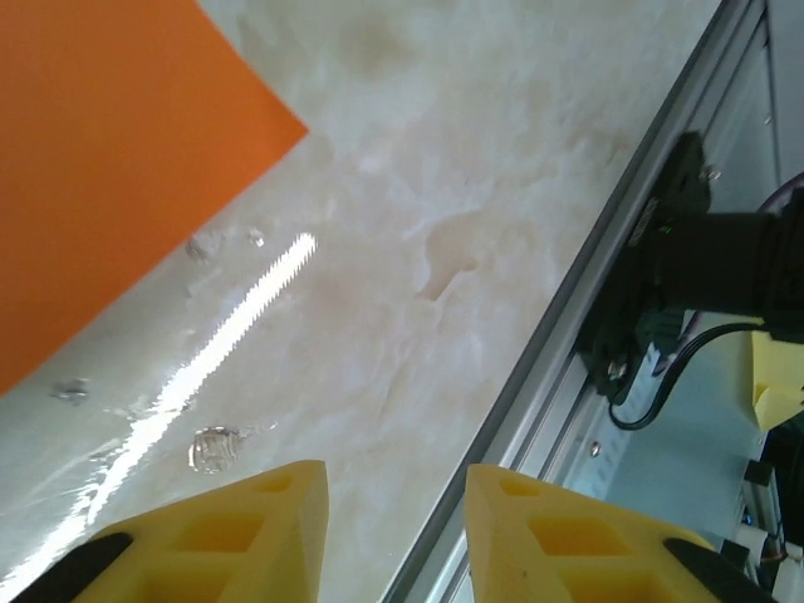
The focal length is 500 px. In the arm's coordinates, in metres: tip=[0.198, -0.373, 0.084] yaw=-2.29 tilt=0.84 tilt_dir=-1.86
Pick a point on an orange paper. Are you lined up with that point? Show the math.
Orange paper: pixel (138, 124)
Where the gripper would land if it went straight down: (227, 400)
Offset right in the image ≈ -0.019 m
Offset up in the image ≈ 0.074 m
Image right, in the arm's axes = (cos(yaw), sin(yaw)) = (cos(-2.29), sin(-2.29)) = (-0.659, -0.752)
Image up, in the arm's axes = (-sin(yaw), cos(yaw)) = (0.752, -0.659)
Move = offset right · image right + offset up · image up = -0.019 · (-0.659, -0.752) + 0.074 · (0.752, -0.659) = (0.068, -0.034) m
Goal = tip + move = (0.198, -0.373) + (0.068, -0.034) = (0.266, -0.407) m
Length of the move = √(0.068² + (-0.034)²) = 0.076 m
Lined up (within 0.02 m)? 0.076 ≥ 0.02, so no
